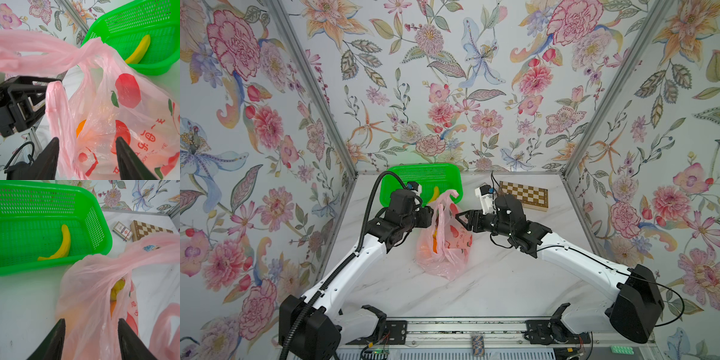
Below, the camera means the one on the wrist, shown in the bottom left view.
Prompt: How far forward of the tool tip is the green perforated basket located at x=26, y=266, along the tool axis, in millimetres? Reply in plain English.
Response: The approach depth from the fingertips to the green perforated basket located at x=26, y=266 is about 132 millimetres.

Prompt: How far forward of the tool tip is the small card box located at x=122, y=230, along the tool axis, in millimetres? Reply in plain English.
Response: The approach depth from the fingertips to the small card box located at x=122, y=230 is about 409 millimetres.

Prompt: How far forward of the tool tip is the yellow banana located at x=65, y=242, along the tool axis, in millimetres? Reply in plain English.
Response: The approach depth from the fingertips to the yellow banana located at x=65, y=242 is about 266 millimetres.

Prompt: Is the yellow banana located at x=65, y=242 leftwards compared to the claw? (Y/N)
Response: Y.

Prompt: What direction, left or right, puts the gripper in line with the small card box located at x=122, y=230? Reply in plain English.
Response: From the hand's current position, the small card box located at x=122, y=230 is to the right.

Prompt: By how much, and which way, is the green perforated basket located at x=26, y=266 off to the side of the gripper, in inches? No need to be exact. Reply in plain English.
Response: The TCP must translate sideways to align with the green perforated basket located at x=26, y=266, by 5 inches to the left.

